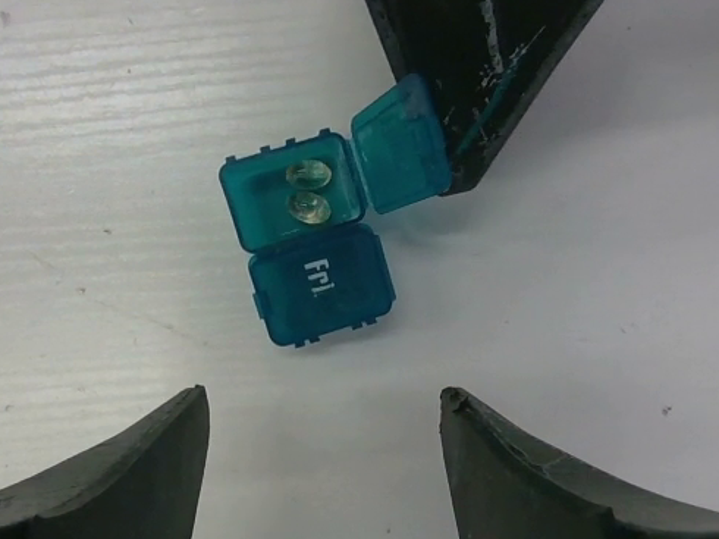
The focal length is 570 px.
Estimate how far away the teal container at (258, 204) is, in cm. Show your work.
Actual size ≈ 6.2 cm
Opposite edges: (249, 263), (451, 171)
Size in the image = √((451 − 249)² + (263 − 171)²) = 222 px
Depth = focal length × actual size ÷ size in the image = 570 × 6.2 ÷ 222 = 15.9 cm
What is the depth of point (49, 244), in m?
0.181
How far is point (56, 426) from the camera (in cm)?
18.8
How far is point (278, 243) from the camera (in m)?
0.165
